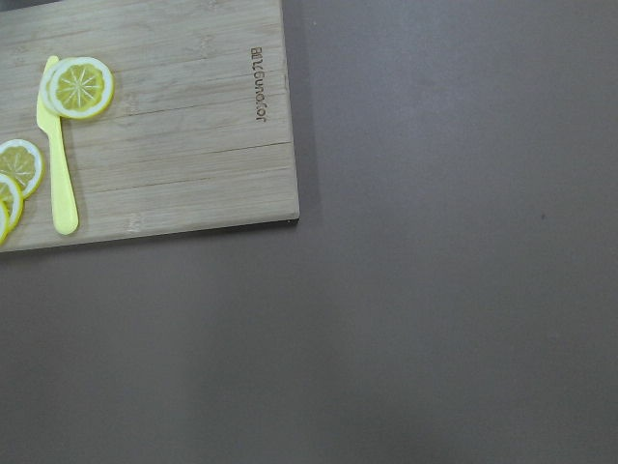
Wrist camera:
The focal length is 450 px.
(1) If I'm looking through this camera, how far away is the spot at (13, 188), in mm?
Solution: 399
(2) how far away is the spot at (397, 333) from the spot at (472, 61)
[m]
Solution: 0.242
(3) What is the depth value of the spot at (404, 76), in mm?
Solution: 394
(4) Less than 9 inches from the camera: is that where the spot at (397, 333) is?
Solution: Nope
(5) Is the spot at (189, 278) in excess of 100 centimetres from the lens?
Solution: Nope
